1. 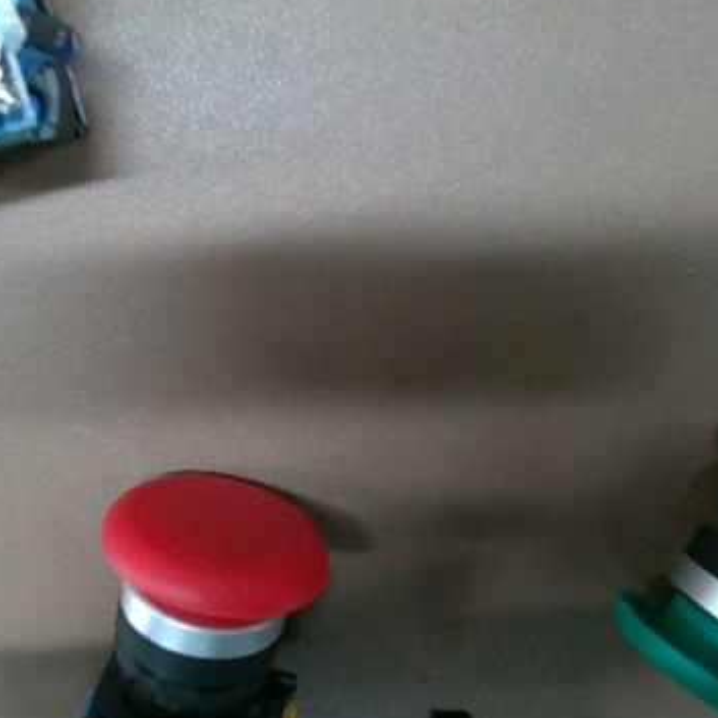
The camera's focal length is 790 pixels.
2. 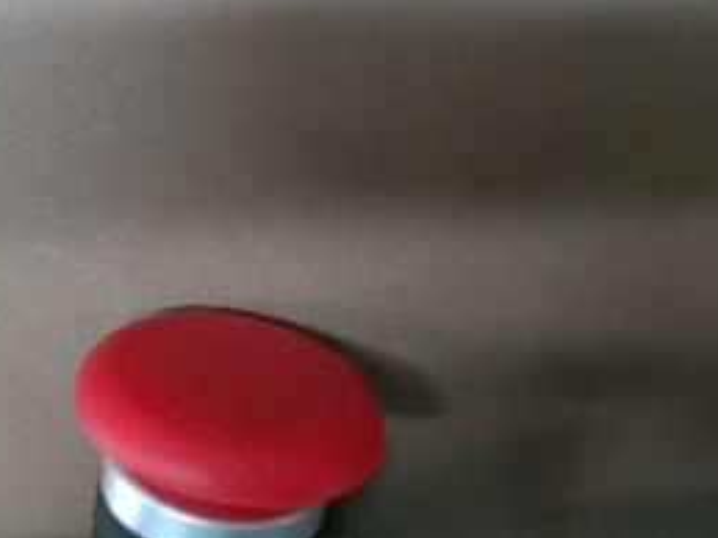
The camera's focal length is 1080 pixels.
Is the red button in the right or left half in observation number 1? Left.
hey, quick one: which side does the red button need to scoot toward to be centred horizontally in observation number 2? Right.
